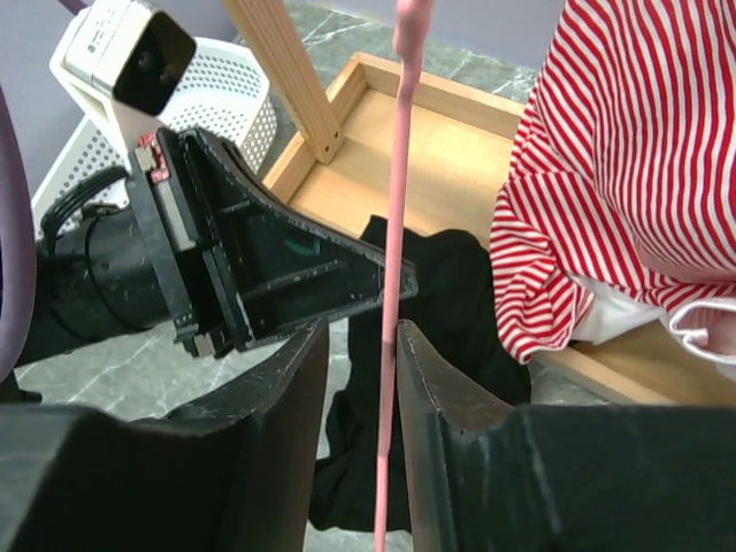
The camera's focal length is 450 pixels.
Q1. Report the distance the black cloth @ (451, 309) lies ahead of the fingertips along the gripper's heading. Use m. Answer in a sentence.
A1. The remaining forward travel before the fingers are even with the black cloth @ (451, 309) is 0.16 meters.

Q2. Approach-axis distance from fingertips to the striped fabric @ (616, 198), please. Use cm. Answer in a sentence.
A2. Along where the gripper points, the separation between its tips and the striped fabric @ (616, 198) is 14 centimeters.

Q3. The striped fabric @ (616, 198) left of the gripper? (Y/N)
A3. N.

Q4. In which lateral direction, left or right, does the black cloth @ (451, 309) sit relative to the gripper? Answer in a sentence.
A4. Aligning the TCP with the black cloth @ (451, 309) requires a shift to the right.

